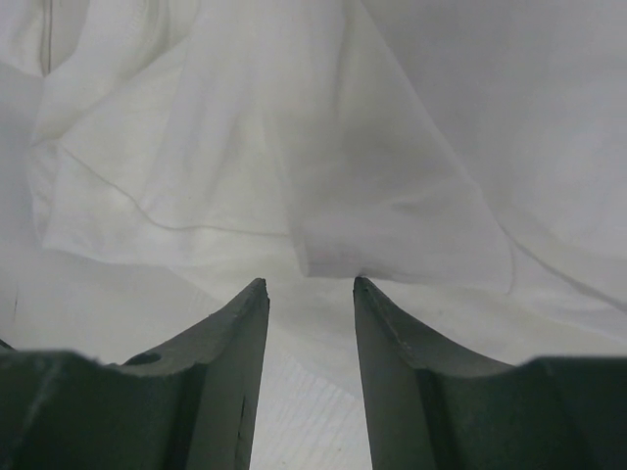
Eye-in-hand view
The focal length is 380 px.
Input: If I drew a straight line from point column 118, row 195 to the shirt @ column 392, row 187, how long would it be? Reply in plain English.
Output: Straight-line distance, point column 118, row 195 to the shirt @ column 392, row 187: 12.3cm.
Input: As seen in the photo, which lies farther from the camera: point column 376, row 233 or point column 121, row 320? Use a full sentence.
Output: Depth comparison of point column 376, row 233 and point column 121, row 320: the farther is point column 121, row 320.
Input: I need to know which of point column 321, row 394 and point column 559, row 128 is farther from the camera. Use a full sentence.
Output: Measured from the camera, the farther of point column 321, row 394 and point column 559, row 128 is point column 321, row 394.
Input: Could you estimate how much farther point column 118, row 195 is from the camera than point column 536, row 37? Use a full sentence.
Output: Along the optical axis, point column 118, row 195 lies beyond point column 536, row 37 by 3.7cm.
